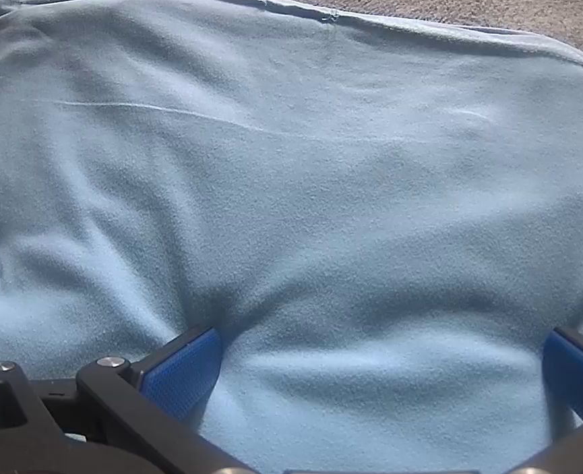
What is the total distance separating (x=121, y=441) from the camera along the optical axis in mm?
79

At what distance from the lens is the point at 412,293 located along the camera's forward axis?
13.9 centimetres

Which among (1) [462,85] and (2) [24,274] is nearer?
(2) [24,274]

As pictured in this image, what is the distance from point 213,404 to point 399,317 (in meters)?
0.06

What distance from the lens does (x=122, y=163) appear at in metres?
0.18

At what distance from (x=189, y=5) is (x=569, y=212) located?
200mm

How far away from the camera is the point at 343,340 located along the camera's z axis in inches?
5.27

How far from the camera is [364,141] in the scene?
0.570ft

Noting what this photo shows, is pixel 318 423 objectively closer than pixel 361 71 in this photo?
Yes

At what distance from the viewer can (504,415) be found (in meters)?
0.12

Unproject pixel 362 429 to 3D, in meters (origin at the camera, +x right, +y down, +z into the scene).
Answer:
(0.017, 0.049, 0.120)

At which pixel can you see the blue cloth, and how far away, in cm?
[339,179], 16.5 cm

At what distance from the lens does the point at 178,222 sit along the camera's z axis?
0.529 ft

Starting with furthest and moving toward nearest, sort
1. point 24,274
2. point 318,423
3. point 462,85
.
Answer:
point 462,85 → point 24,274 → point 318,423

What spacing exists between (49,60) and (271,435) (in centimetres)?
20.5

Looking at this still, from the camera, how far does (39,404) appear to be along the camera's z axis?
0.08 meters

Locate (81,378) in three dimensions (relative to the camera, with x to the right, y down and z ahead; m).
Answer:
(-0.041, 0.027, 0.089)

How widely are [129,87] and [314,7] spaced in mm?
92
